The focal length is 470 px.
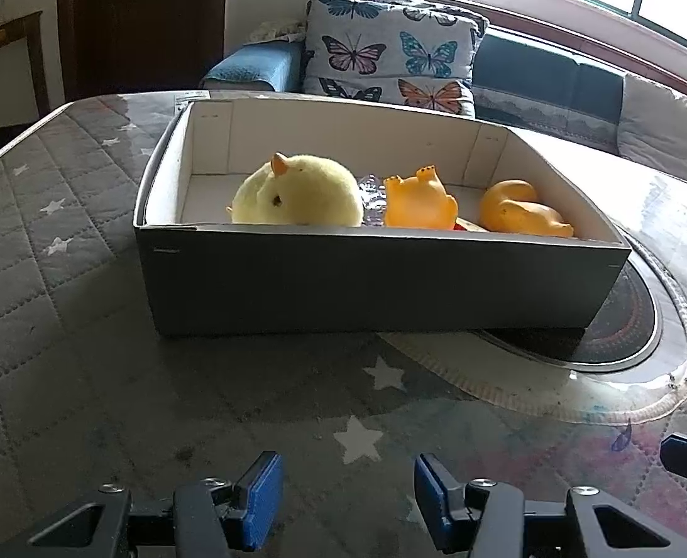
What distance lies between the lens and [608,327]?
297 mm

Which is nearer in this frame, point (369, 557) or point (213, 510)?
point (213, 510)

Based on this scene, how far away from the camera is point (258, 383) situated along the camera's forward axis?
0.22 m

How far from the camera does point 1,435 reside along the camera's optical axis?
0.582 feet

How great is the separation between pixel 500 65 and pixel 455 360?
182.6 cm

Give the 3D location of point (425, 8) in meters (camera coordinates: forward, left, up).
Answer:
(1.531, -0.297, 1.032)

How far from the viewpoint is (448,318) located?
0.26m

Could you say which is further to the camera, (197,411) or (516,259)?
(516,259)

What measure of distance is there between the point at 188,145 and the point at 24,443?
24.1cm

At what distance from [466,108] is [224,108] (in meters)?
1.38

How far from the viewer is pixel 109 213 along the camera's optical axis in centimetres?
33.7

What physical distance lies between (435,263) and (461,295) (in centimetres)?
3.2

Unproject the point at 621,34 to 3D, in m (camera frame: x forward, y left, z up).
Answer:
(2.095, -1.575, 1.496)

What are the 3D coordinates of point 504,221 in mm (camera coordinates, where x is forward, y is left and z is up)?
(315, -112, 43)

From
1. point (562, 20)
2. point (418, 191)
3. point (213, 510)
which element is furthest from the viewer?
point (562, 20)

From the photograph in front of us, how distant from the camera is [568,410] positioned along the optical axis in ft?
0.75

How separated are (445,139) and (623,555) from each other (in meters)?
0.37

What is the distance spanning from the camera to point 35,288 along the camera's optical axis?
26.3cm

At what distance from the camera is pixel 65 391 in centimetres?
20.5

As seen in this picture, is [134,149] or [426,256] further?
[134,149]

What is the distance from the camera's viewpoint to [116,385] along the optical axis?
0.21 metres

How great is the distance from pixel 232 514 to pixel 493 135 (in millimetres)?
381

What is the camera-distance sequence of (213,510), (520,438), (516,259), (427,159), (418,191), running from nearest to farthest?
(213,510)
(520,438)
(516,259)
(418,191)
(427,159)
